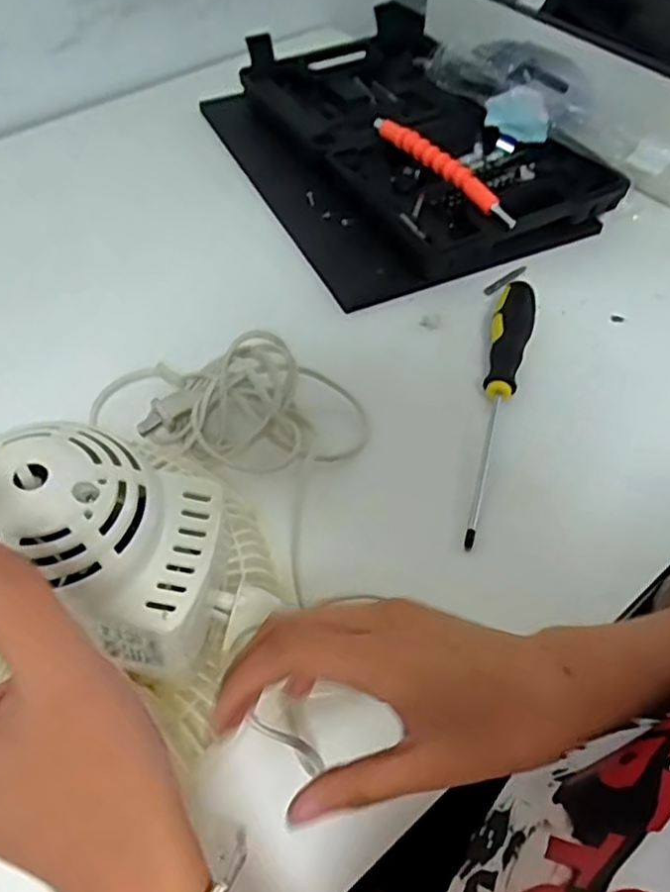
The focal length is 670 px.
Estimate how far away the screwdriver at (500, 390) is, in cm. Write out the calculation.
Edges: (529, 283), (463, 549)
Real span across the view ≈ 18.8 cm
Span in the image = √((529 − 463)² + (549 − 283)²) = 274 px
Depth = focal length × real span ÷ span in the image = 670 × 18.8 ÷ 274 = 46.0 cm
